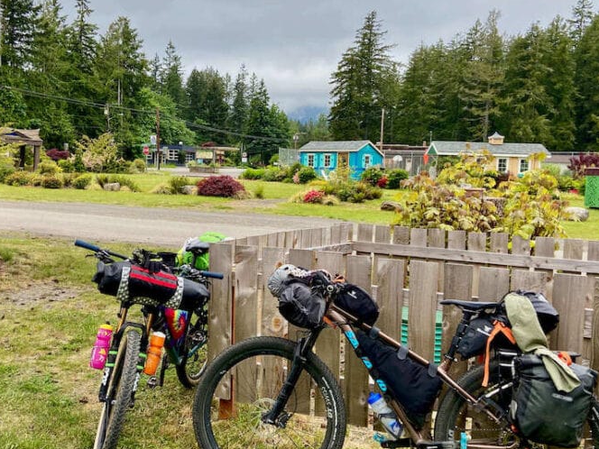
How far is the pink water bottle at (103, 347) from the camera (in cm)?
305.1
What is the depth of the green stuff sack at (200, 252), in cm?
393.6
